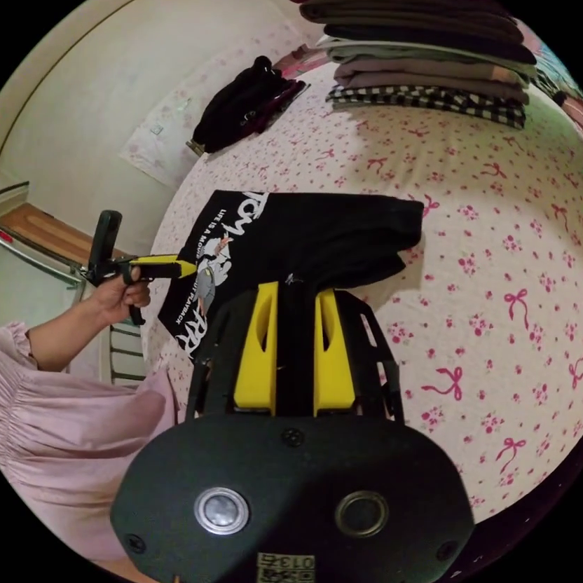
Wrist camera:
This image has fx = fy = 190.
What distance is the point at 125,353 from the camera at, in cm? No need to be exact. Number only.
67
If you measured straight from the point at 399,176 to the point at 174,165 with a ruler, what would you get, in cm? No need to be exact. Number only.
227
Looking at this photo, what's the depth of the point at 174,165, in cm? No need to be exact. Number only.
157
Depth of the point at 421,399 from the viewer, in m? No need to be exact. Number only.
0.12
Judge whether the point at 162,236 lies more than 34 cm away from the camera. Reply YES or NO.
YES
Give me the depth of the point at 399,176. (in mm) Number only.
191
